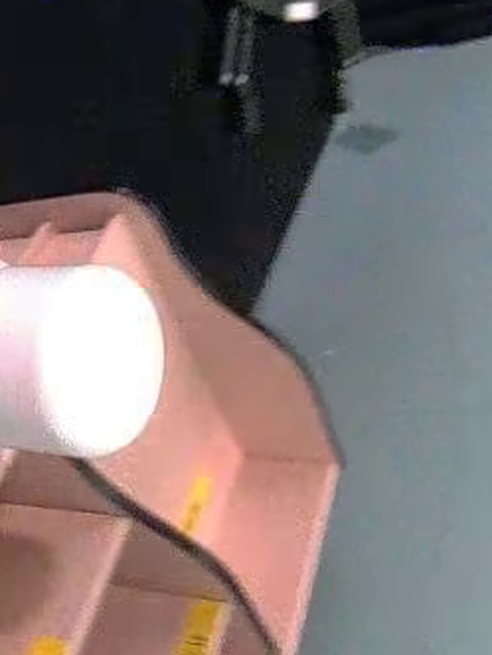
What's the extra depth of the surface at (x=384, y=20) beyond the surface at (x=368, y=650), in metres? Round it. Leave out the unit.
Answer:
0.55
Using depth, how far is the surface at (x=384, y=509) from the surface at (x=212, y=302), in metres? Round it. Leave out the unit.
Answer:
0.21
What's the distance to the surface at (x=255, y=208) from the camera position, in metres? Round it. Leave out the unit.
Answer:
0.68
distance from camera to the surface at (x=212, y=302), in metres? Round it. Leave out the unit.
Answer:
0.35
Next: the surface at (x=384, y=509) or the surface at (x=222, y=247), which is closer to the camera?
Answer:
surface at (x=384, y=509)
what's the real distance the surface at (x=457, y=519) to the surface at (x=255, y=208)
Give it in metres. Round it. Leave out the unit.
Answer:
0.33
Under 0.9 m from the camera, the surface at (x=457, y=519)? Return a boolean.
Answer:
true
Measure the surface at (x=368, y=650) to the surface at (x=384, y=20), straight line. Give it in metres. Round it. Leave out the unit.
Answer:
0.79
